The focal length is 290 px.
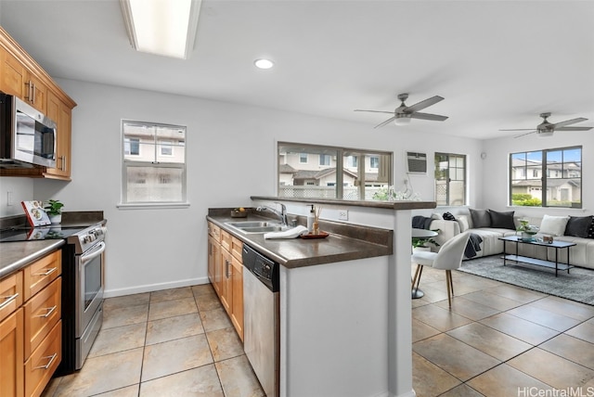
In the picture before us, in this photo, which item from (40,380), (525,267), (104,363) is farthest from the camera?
(525,267)

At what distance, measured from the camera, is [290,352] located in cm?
145

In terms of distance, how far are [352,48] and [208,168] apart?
7.77 ft

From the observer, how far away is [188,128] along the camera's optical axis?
12.5ft

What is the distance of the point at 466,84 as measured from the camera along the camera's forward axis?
3416 millimetres

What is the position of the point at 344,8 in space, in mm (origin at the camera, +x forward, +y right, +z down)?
(2012, 335, -1329)

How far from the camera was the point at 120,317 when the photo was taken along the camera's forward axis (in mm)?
2859

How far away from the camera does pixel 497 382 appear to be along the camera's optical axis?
190cm

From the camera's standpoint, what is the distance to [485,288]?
12.1 ft

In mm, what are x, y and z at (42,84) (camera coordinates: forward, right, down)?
(2459, -2181, -973)

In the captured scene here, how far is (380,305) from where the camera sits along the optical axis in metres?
1.71

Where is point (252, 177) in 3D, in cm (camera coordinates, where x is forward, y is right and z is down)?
(423, -65, -31)

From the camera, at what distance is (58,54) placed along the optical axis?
2650mm

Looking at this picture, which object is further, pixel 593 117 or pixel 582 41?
pixel 593 117

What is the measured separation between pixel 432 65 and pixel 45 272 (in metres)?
3.56

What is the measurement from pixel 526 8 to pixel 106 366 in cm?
389

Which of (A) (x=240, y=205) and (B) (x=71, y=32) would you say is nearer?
(B) (x=71, y=32)

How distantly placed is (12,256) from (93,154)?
7.28 feet

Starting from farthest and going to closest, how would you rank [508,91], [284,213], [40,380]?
[508,91]
[284,213]
[40,380]

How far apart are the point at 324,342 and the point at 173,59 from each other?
9.14ft

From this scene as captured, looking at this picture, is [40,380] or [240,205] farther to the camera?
[240,205]

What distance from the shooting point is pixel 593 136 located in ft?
17.2

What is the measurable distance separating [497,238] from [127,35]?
6.34m
